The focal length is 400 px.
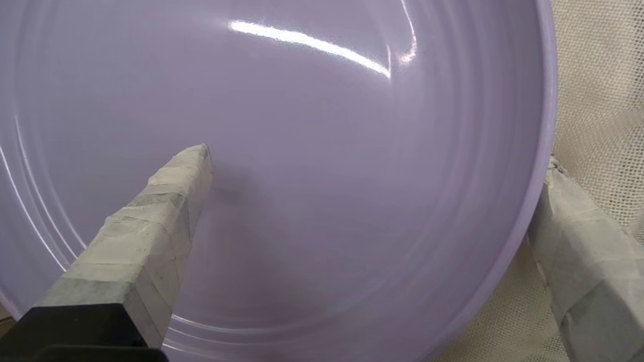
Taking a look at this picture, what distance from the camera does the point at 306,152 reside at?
0.435 ft

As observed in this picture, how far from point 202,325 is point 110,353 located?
0.266 ft

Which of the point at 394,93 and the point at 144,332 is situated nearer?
the point at 144,332

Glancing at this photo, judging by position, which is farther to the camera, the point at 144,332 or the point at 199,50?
the point at 199,50

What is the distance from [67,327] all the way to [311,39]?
10.2 centimetres

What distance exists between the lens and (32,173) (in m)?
0.151

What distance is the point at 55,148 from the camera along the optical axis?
15.2 centimetres

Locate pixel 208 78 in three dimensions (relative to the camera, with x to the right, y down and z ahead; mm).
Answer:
(-40, -36, 142)

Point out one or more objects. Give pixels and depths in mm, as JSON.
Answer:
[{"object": "plate", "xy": [303, 110], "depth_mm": 133}]

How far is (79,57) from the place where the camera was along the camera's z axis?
15.1 cm

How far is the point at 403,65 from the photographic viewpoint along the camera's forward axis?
0.401ft

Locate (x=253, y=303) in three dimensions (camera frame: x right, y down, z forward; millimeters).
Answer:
(-23, 42, 137)

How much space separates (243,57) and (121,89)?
5.0cm

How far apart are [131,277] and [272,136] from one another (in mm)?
70

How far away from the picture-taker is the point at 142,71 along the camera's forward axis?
148 mm

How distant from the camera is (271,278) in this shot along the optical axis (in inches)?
5.35

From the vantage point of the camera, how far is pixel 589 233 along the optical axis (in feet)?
0.261

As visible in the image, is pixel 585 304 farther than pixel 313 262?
No
